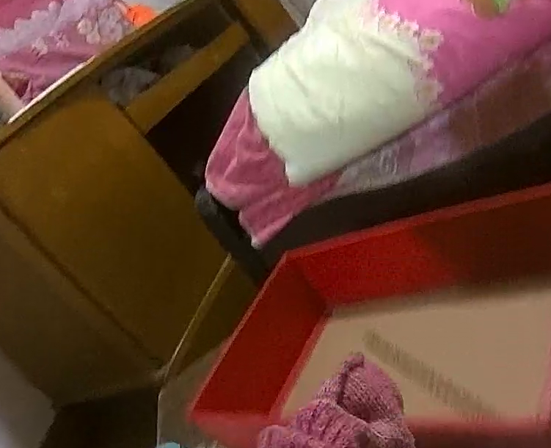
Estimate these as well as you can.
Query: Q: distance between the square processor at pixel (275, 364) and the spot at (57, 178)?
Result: I'd need a view that shows the square processor, and this one doesn't.
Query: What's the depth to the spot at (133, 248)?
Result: 97.7 cm.
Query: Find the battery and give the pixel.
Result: The camera can't see the battery from here.
